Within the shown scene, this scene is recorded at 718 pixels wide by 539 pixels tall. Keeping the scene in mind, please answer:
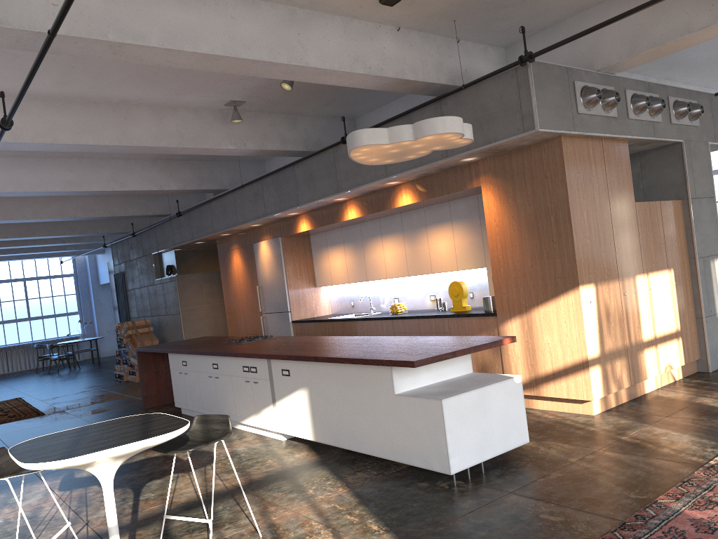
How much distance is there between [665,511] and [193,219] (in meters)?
10.0

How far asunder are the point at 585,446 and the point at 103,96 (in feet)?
20.2

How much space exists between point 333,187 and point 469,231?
186cm

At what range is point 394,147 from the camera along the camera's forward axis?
5.18m

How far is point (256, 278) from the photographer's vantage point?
36.4ft

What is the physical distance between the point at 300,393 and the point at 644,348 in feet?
11.9

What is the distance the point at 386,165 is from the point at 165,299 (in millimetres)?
8033

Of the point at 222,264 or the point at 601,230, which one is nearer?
the point at 601,230

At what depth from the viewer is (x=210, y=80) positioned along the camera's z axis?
6.83m

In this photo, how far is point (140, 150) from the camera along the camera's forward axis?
7513 mm

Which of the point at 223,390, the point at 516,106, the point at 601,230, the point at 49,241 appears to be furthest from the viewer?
the point at 49,241

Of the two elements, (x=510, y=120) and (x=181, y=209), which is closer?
(x=510, y=120)

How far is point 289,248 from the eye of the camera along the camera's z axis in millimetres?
10332

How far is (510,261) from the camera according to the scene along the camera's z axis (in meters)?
6.55

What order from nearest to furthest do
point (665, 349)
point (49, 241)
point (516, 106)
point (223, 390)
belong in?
point (516, 106), point (665, 349), point (223, 390), point (49, 241)

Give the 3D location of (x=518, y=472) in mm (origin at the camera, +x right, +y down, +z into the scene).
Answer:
(1005, 1429, 4685)

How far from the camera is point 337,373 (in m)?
5.52

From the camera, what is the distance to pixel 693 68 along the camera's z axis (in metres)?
8.83

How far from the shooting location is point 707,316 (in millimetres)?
7297

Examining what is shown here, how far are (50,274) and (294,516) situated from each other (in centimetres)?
1993

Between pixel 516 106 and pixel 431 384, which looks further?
pixel 516 106

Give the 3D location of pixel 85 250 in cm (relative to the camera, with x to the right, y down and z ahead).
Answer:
(-976, -105, 2019)

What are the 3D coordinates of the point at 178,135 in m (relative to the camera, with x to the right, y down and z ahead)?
(-2.53, -1.81, 7.59)
